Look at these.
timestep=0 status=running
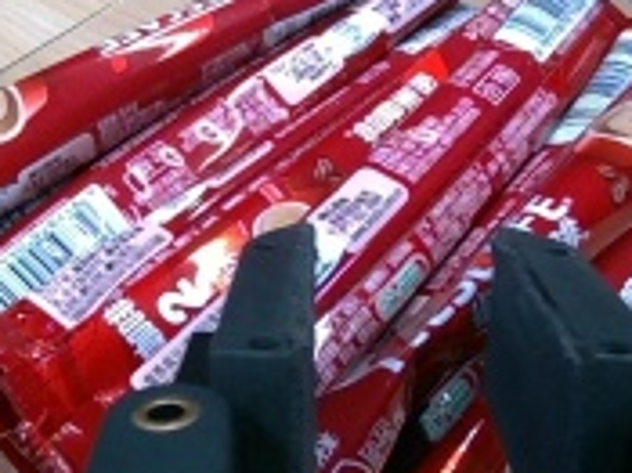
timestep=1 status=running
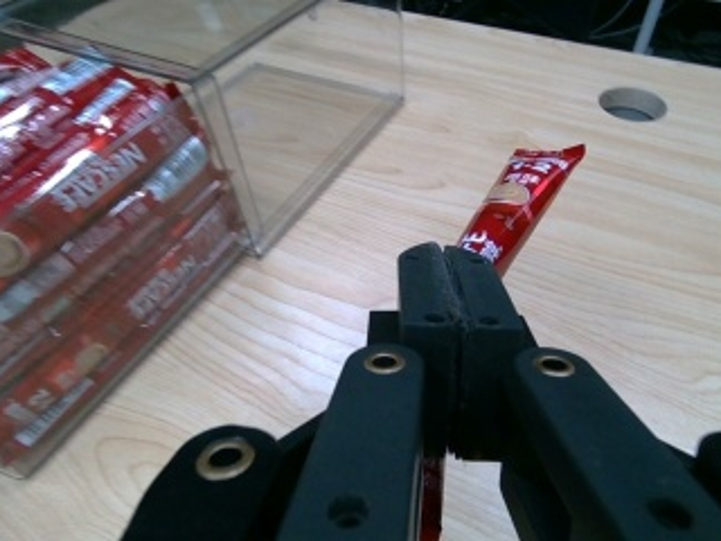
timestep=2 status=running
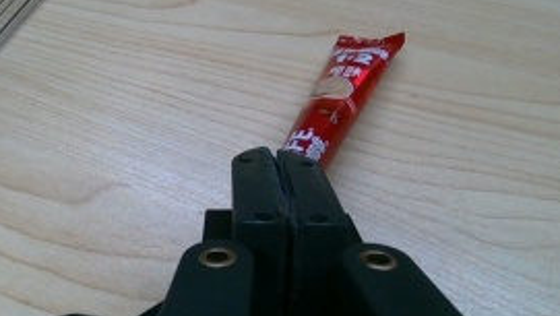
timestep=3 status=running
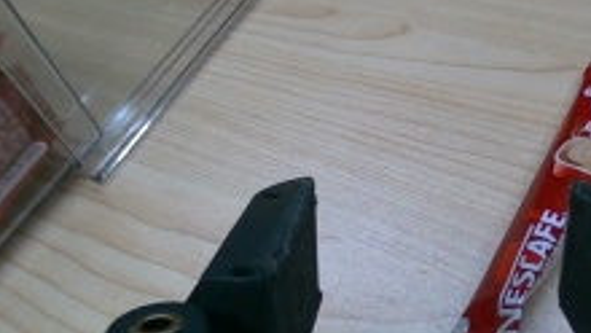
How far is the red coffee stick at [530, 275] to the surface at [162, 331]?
Approx. 4.0in.
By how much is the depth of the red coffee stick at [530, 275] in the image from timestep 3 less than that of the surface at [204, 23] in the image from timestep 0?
1.1in.
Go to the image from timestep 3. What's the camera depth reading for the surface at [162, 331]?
Approx. 2.8in.
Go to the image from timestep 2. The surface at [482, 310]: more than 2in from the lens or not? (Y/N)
Y.
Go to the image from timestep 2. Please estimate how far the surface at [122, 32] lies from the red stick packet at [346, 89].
Approx. 3.9in.
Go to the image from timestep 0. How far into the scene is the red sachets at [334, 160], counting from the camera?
Approx. 5.6in.
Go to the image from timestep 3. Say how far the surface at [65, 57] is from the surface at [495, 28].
Approx. 6.7in.
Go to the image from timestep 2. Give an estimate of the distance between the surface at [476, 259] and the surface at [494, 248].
Approx. 0.3in.
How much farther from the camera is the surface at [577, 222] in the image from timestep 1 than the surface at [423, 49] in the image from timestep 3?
2.5in.
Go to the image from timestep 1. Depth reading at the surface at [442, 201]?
Approx. 11.9in.
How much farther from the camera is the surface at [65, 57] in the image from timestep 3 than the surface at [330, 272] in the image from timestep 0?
5.1in.
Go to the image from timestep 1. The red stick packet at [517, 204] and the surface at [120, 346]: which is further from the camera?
The surface at [120, 346].
